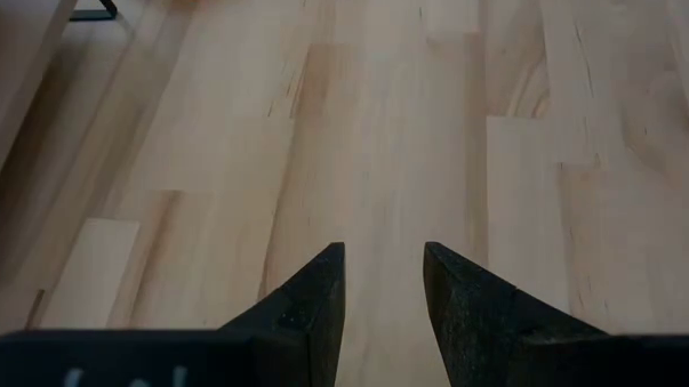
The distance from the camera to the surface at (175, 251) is 250 mm.
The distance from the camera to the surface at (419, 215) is 248 mm.
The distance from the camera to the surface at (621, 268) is 225 mm.
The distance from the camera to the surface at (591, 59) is 289 mm.
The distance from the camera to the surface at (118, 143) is 287 mm.
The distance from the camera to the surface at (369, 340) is 219 mm.
